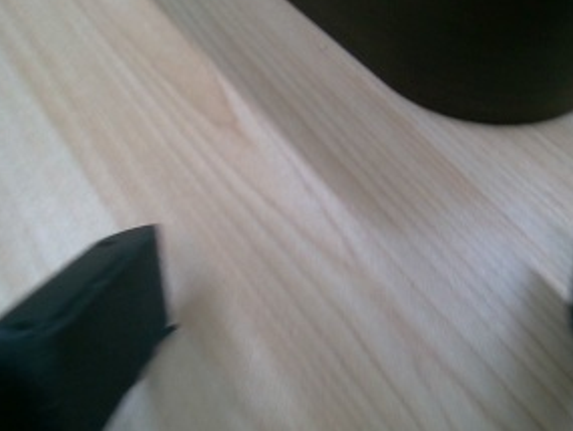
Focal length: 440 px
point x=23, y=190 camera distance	0.12 m
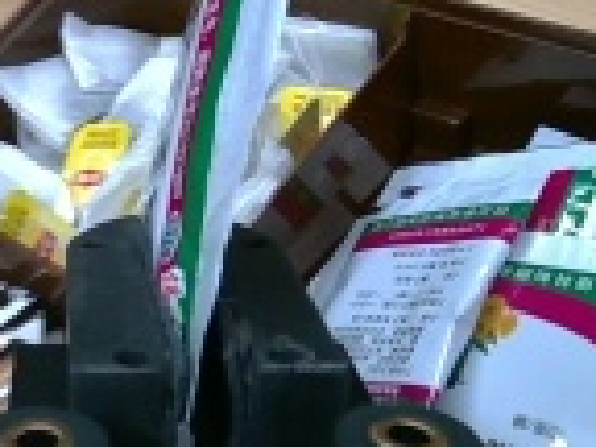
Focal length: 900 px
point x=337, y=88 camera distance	0.30 m
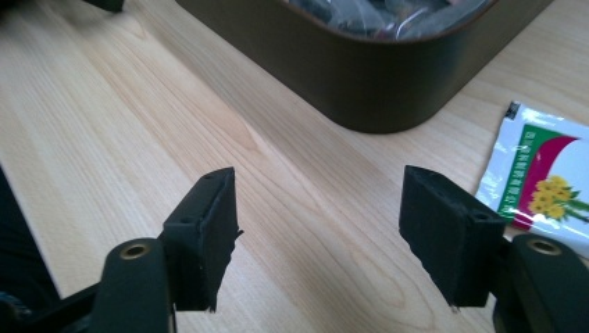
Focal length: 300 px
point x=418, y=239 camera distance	0.09 m
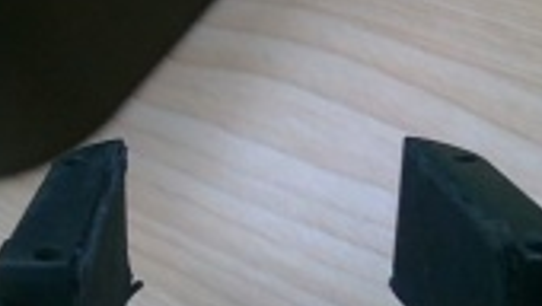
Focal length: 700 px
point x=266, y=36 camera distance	0.19 m
